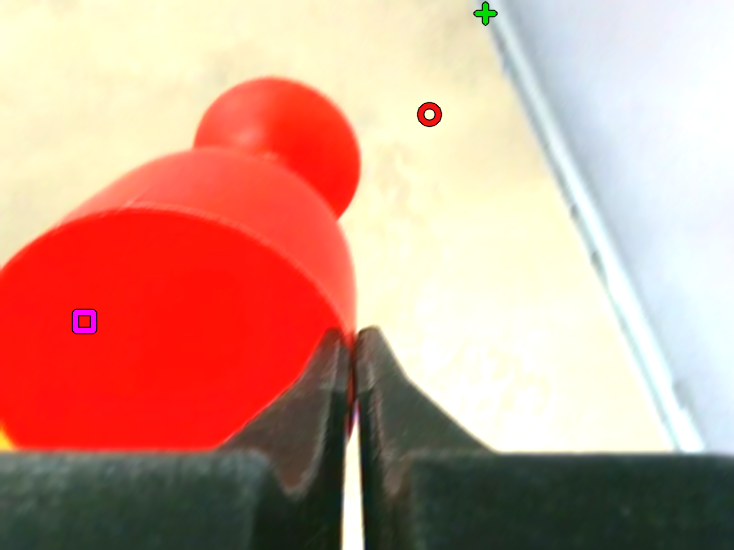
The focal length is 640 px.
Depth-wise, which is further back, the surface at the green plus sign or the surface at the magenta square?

the surface at the green plus sign

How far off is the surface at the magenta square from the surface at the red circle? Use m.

0.428 metres

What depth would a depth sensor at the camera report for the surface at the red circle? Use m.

0.528 metres

